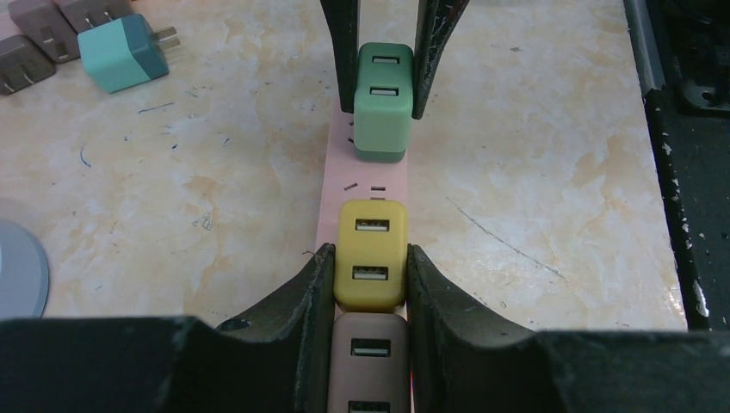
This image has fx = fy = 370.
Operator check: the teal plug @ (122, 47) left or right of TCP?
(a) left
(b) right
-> a
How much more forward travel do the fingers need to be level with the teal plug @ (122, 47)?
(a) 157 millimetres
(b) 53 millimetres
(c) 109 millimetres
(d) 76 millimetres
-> a
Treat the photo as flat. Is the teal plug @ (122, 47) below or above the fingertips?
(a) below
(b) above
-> b
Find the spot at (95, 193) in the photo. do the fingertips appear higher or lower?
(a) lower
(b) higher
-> a
